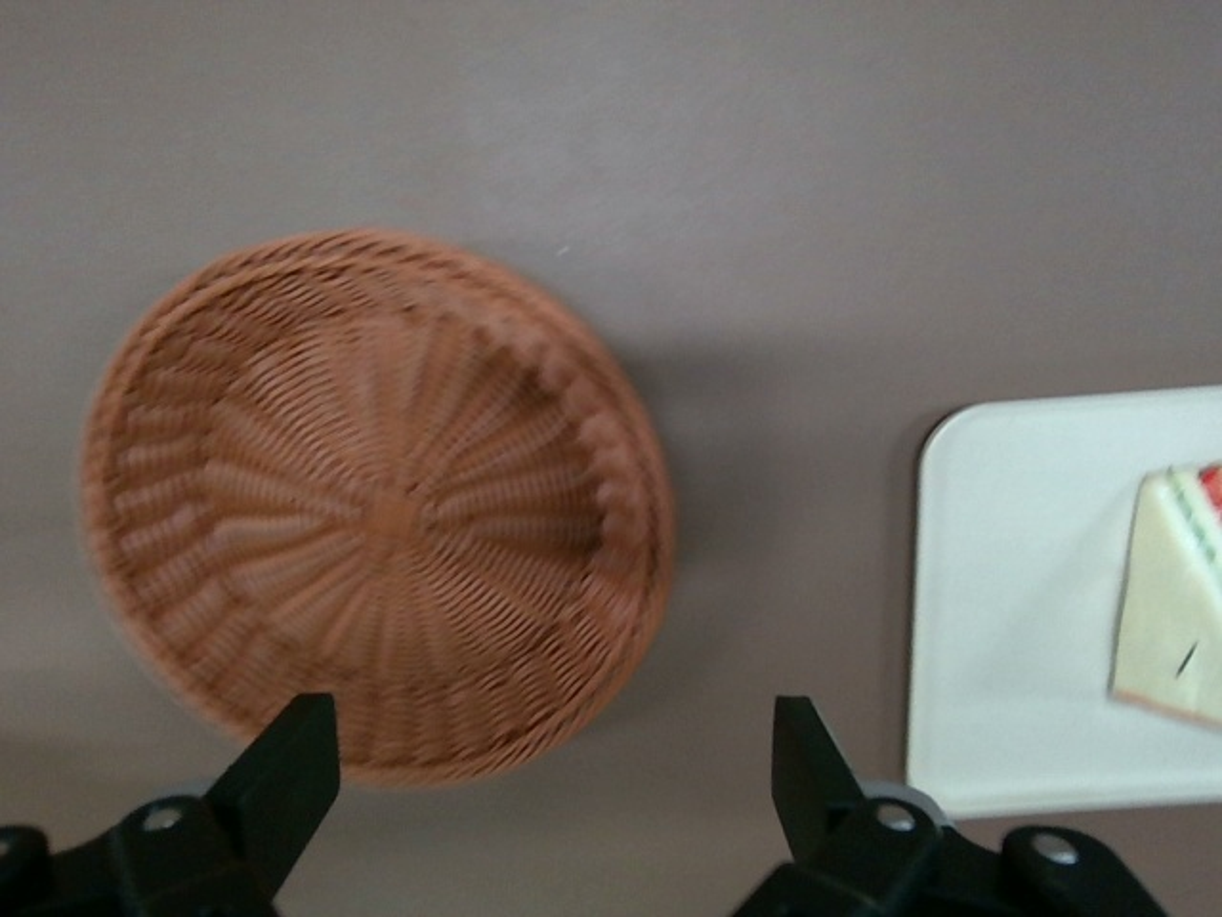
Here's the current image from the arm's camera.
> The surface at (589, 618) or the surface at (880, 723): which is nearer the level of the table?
the surface at (880, 723)
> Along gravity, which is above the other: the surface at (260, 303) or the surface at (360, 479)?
the surface at (260, 303)
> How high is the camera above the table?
around 39.8 centimetres
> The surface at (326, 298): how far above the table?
around 3.2 centimetres
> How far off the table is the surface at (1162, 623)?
around 1.5 centimetres
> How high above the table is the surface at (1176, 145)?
around 0.0 centimetres
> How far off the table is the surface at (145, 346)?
around 5.8 centimetres
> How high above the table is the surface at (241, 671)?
around 3.1 centimetres
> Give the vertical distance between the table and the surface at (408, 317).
around 1.8 centimetres
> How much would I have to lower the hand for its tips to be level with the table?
around 25.6 centimetres
